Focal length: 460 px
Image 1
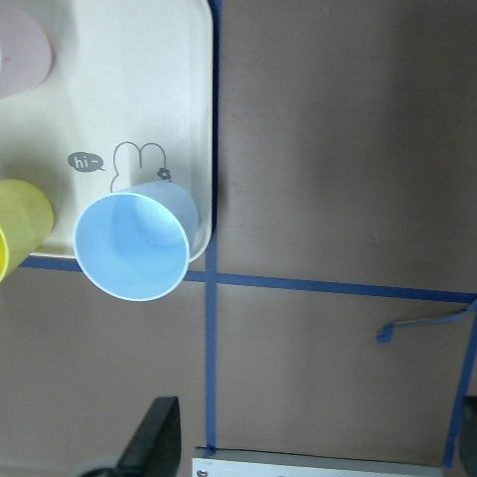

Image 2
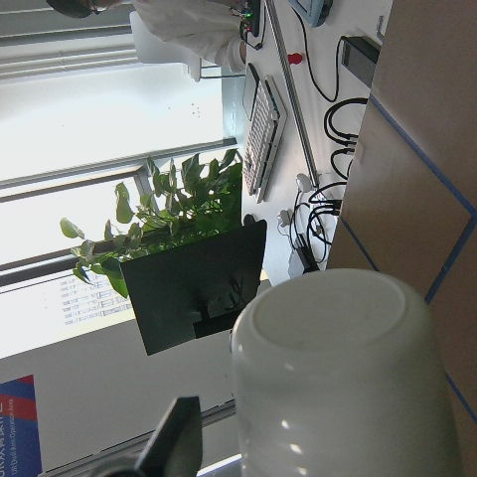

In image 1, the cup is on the left.
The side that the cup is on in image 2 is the right.
